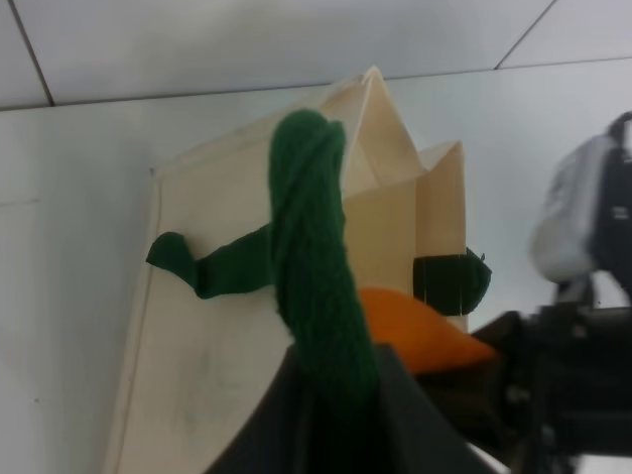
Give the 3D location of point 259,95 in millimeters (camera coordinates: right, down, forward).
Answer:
(-49, -124, 538)

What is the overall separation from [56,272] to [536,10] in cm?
43.6

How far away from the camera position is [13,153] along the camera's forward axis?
0.472 metres

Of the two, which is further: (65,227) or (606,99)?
(606,99)

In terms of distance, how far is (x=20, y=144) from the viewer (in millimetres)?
475

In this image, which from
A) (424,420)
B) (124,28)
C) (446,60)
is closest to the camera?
(424,420)

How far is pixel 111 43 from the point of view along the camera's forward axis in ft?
1.420

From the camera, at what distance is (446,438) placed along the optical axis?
8.7cm

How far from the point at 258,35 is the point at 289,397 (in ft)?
1.332

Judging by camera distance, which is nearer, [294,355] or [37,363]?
[294,355]

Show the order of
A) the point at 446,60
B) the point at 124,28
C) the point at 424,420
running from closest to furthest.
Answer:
the point at 424,420 < the point at 124,28 < the point at 446,60

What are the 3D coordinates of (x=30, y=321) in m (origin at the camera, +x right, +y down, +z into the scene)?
(-0.203, 0.060, 0.441)

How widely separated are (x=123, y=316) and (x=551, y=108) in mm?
446

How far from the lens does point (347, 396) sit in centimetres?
9.9

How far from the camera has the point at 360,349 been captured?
9.9 centimetres

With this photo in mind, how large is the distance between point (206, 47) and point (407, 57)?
0.183 meters

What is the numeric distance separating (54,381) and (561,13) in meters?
0.498

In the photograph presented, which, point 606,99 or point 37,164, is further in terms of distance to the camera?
point 606,99

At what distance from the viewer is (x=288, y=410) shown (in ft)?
0.307

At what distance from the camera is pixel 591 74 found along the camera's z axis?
2.078 feet

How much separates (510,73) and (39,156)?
17.18 inches

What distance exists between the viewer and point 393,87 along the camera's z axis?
57.2cm

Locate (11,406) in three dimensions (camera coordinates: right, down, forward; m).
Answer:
(-0.208, 0.116, 0.423)
